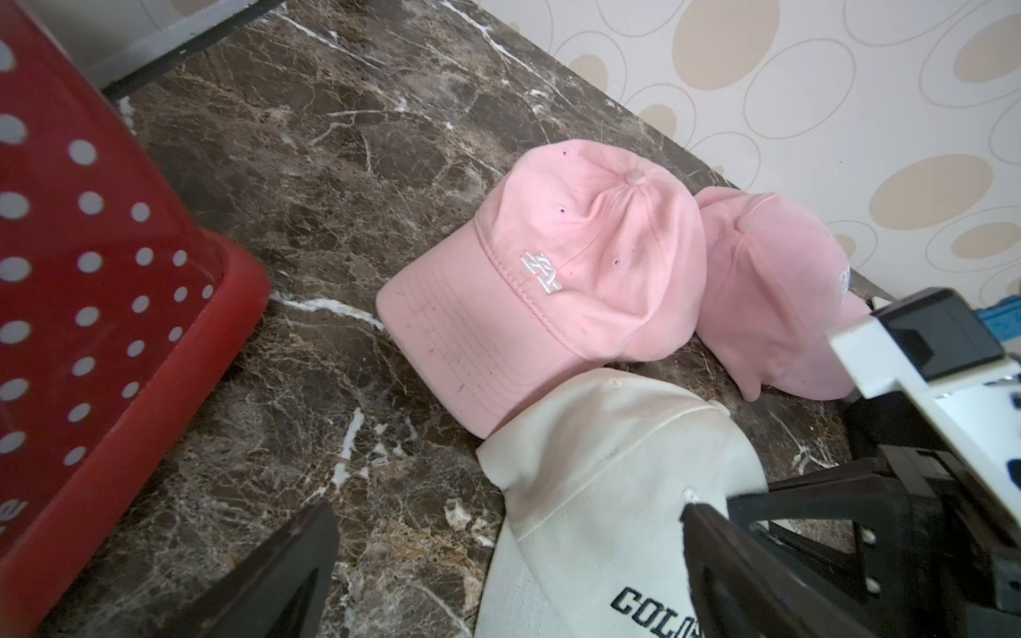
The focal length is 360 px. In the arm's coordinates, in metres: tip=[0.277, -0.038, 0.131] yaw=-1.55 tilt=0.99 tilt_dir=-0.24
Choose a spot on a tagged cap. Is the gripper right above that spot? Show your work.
Tagged cap: pixel (561, 286)
Spot straight below the gripper: (424, 516)
Gap right in the picture: about 0.066 m
Gap up in the picture: about 0.123 m
Picture right, in the arm's axes = (cos(yaw), sin(yaw)) = (cos(-1.55), sin(-1.55)) = (0.021, -1.000)
Picture up, in the arm's axes = (-sin(yaw), cos(yaw)) = (1.000, 0.021)
Move = gap right * picture right + gap up * picture up = 0.066 * (0.021, -1.000) + 0.123 * (1.000, 0.021) = (0.124, -0.063) m
New position = tip + move = (0.277, -0.038) + (0.124, -0.063) = (0.401, -0.101) m
Length of the move = sqrt(0.124^2 + (-0.063)^2) = 0.139 m
Lined up (within 0.02 m)? 0.139 >= 0.02, so no
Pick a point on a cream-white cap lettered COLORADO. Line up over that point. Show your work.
Cream-white cap lettered COLORADO: pixel (622, 448)
Spot straight below the gripper: (424, 516)
Gap right in the picture: about 0.085 m
Gap up in the picture: about 0.029 m
Picture right, in the arm's axes = (cos(yaw), sin(yaw)) = (cos(-1.55), sin(-1.55)) = (0.021, -1.000)
Picture up, in the arm's axes = (-sin(yaw), cos(yaw)) = (1.000, 0.021)
Move = gap right * picture right + gap up * picture up = 0.085 * (0.021, -1.000) + 0.029 * (1.000, 0.021) = (0.031, -0.084) m
New position = tip + move = (0.277, -0.038) + (0.031, -0.084) = (0.308, -0.122) m
Length of the move = sqrt(0.031^2 + (-0.084)^2) = 0.090 m
Lined up before moving (within 0.02 m)? 0.090 >= 0.02, so no
